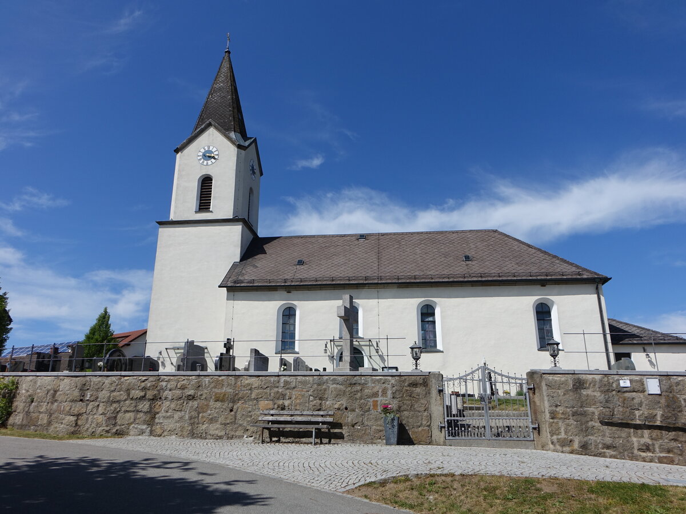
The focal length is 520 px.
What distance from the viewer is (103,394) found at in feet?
51.4

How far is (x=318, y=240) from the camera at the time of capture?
28.3 meters

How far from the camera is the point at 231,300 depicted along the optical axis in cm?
2409

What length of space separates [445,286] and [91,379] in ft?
47.4

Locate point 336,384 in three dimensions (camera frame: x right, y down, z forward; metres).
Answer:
(-0.18, 3.52, 14.41)

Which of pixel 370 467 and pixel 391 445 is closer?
pixel 370 467

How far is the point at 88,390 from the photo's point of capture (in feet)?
51.9

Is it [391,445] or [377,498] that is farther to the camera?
[391,445]

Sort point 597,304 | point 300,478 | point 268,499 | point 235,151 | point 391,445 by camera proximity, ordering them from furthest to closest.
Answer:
point 235,151
point 597,304
point 391,445
point 300,478
point 268,499

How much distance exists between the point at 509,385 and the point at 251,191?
19.3 m

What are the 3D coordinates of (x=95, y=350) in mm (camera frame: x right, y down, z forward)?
(-15359, 5842, 32531)

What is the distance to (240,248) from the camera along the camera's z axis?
85.2 feet

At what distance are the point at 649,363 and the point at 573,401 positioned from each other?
44.8 ft

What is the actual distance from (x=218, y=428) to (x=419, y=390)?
18.8 ft

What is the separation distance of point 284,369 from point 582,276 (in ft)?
43.5

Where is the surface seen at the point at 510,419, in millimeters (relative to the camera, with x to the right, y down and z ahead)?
(4195, 4066, 13094)

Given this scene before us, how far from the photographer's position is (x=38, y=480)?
8.71 metres

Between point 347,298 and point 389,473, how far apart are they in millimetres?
7808

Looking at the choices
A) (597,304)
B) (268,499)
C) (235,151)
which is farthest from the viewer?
(235,151)

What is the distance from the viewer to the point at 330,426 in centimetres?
1396

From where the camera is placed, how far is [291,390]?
14680 millimetres

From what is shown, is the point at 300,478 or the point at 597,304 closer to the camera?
the point at 300,478

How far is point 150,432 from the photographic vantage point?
15.0m
